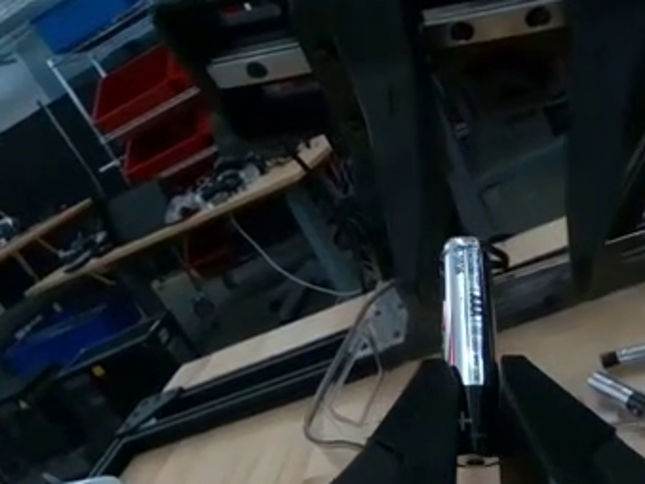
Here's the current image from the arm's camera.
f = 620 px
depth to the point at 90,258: 296.1 centimetres
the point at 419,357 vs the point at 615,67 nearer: the point at 615,67
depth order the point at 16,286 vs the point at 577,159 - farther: the point at 16,286
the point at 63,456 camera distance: 263.3 centimetres
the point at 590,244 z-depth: 11.8 centimetres
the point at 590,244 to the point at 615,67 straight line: 3.9 centimetres
